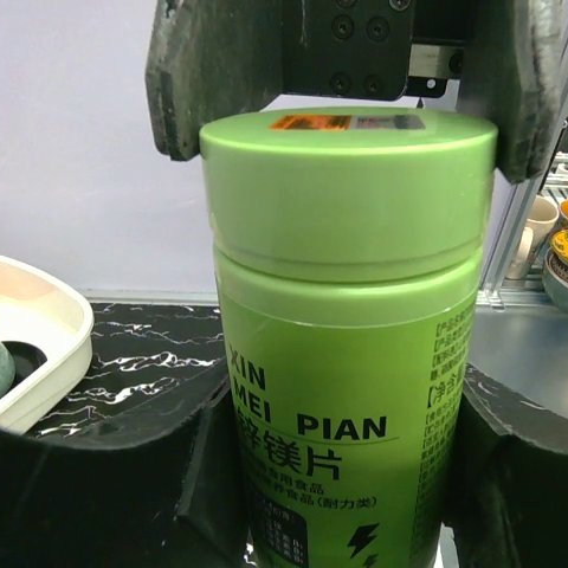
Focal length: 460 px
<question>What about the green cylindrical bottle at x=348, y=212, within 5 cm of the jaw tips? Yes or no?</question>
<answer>No.</answer>
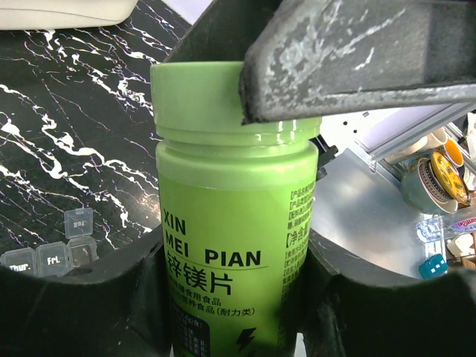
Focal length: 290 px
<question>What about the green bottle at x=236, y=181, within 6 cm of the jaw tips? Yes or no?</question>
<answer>No.</answer>
